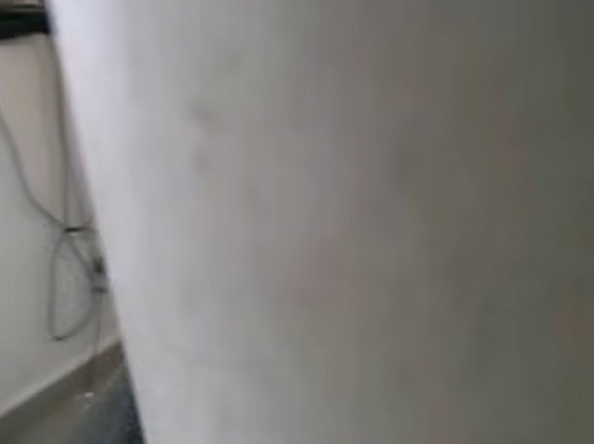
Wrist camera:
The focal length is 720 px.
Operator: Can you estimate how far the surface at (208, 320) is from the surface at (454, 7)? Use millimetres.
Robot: Approximately 29 mm.
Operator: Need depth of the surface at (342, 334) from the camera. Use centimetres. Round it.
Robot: 5 cm or so.
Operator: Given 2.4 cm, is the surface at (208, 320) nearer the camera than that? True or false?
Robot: false
